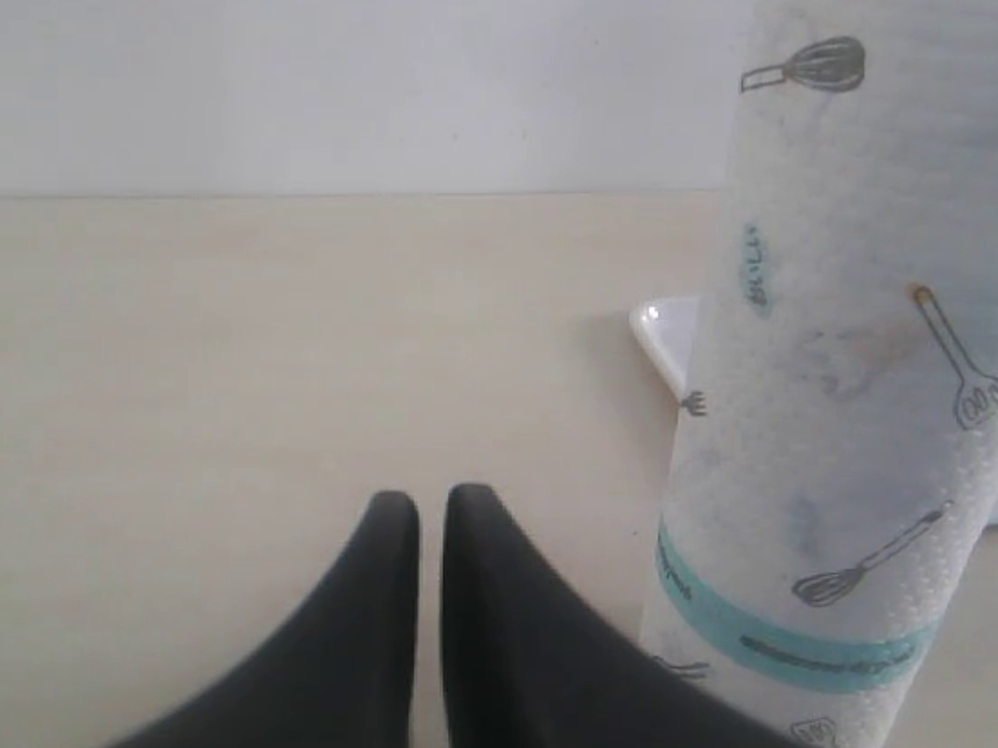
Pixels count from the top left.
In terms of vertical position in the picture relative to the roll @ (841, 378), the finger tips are further down.
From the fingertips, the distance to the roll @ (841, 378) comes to 12.1 cm.
